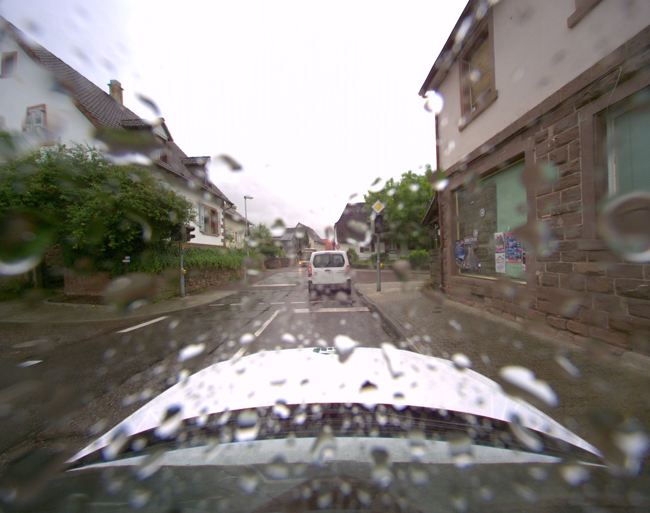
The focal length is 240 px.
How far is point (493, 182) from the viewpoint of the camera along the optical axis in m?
5.47

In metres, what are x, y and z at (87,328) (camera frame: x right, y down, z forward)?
(-8.55, 2.57, 8.60)

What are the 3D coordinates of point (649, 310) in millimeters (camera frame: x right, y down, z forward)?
(3516, 599, 2672)

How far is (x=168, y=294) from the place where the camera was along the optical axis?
9.69m

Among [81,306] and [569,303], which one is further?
[81,306]

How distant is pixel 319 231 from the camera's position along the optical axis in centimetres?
990

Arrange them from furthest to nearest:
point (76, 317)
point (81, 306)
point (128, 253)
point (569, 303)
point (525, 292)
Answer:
point (128, 253) → point (81, 306) → point (76, 317) → point (525, 292) → point (569, 303)

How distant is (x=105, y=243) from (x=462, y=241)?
10656mm

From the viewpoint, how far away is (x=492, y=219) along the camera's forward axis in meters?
5.53

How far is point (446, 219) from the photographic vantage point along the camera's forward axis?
7.22m

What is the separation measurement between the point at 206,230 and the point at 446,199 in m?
16.3

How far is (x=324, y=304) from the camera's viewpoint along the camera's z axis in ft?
25.7

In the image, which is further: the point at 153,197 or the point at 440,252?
the point at 153,197

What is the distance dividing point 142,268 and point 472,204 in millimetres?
10852

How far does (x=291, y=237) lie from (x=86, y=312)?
45.0 metres

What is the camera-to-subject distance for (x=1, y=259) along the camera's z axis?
8630 millimetres

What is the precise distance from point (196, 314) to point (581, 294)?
13.1 meters

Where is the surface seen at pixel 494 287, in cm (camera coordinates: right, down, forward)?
(351, 68, 519)

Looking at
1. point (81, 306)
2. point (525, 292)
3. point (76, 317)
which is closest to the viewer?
point (525, 292)

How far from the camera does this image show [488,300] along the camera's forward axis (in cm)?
539

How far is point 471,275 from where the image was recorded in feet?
20.9

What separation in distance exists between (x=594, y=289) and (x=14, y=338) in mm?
15561

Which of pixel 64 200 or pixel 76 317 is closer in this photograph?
pixel 76 317
